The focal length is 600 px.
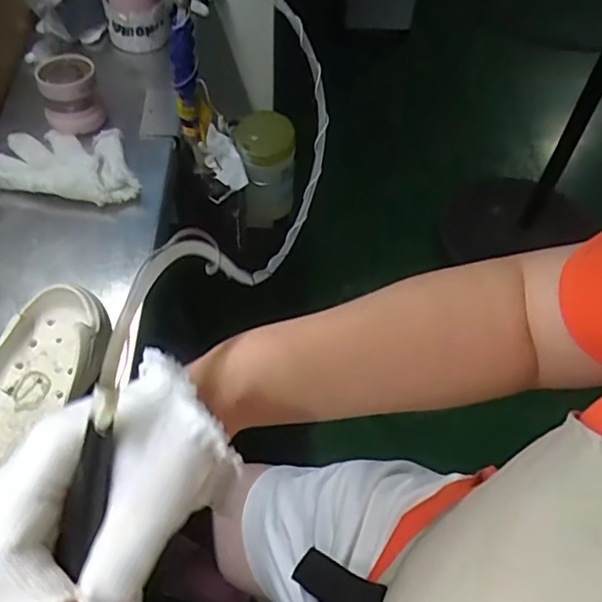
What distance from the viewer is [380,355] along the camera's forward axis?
0.32m

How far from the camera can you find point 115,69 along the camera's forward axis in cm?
84.2

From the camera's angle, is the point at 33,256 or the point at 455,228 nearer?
the point at 33,256

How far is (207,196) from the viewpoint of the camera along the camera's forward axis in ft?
2.63

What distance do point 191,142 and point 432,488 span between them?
0.48m

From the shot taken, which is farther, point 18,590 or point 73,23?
point 73,23

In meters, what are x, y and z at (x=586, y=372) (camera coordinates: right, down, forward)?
(0.157, 0.039, 0.336)

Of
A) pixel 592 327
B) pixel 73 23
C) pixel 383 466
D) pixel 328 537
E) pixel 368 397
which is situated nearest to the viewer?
pixel 592 327

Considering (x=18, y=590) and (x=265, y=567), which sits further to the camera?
(x=265, y=567)

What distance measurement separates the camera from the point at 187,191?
78.8cm

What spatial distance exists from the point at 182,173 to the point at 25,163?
0.19 m

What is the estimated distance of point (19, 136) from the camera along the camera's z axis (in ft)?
2.26

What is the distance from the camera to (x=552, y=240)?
1759 millimetres

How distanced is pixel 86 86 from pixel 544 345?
1.854 ft

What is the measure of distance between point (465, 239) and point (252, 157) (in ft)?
3.46

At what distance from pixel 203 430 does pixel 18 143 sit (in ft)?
1.89

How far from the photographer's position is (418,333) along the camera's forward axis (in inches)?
12.76

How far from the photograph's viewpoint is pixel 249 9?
3.198 feet

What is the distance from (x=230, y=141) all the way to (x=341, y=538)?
1.661 ft

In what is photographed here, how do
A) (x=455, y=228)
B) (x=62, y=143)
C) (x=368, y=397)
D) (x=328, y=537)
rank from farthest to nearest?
(x=455, y=228) → (x=62, y=143) → (x=328, y=537) → (x=368, y=397)

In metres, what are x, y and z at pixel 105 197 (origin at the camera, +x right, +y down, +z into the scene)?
(-0.210, -0.111, 0.640)

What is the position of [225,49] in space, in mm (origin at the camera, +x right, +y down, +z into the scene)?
(-138, -460, 1092)

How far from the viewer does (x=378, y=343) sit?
318 mm
